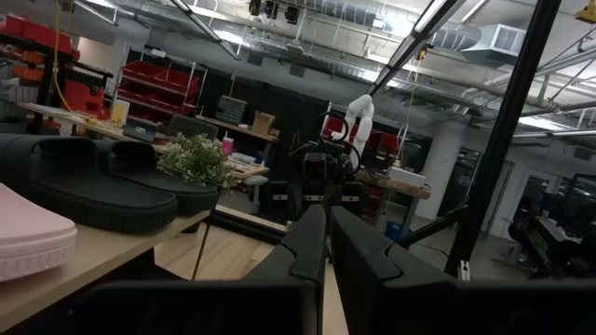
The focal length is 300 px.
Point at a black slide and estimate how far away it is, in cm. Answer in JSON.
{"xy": [127, 156], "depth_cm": 40.0}
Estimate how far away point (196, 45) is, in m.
4.631
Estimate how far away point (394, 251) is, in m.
0.070
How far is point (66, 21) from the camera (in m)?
4.358
